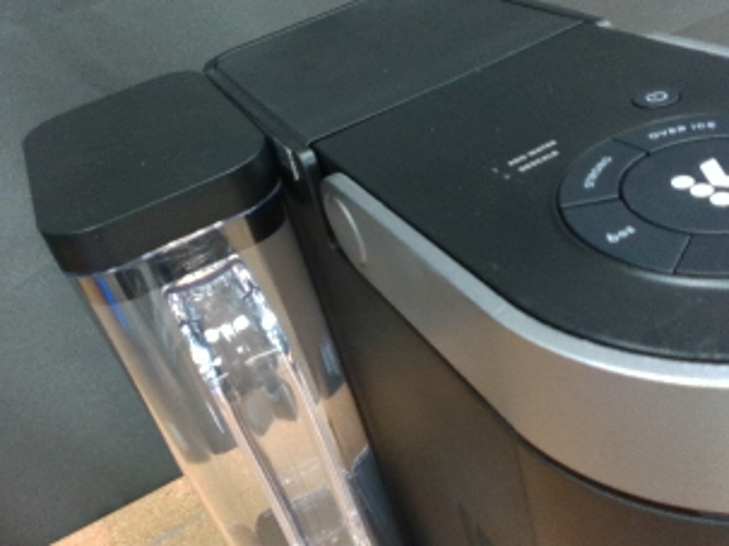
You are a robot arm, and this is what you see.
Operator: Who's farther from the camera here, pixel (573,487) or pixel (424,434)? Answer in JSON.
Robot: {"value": "pixel (424,434)"}
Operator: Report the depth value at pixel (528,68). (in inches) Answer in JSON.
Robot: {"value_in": 9.2}
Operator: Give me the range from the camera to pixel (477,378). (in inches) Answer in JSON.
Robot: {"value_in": 6.5}
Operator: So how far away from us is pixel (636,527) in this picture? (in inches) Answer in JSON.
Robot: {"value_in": 5.7}
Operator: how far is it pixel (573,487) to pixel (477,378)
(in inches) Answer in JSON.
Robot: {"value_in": 1.2}
